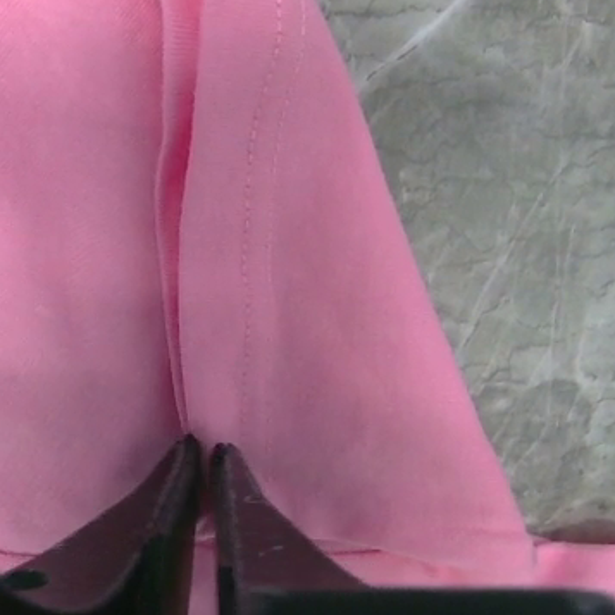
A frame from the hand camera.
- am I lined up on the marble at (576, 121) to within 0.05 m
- no
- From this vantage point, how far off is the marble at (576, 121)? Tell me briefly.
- The depth of the marble at (576, 121) is 0.158 m.
